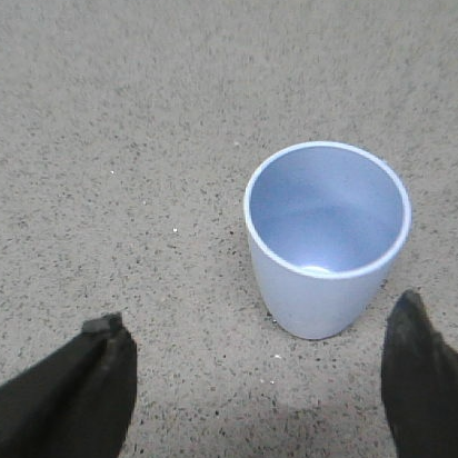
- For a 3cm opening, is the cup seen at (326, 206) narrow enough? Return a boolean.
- false
